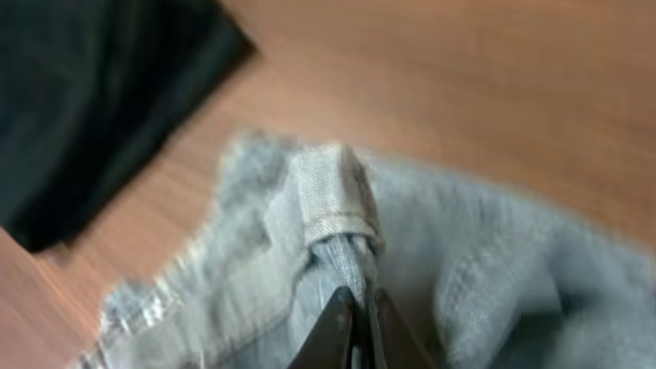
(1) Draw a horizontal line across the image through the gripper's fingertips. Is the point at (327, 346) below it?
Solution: Yes.
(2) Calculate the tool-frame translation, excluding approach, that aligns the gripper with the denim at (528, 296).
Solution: Right 7.8 cm / down 6.2 cm.
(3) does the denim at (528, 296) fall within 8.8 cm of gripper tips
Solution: No.
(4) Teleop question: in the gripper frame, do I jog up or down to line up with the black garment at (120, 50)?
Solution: Up.
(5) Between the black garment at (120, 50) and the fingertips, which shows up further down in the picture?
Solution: The fingertips.
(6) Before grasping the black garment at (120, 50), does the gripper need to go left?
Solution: Yes.
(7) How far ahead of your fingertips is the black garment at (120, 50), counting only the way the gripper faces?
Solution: About 24.3 cm.
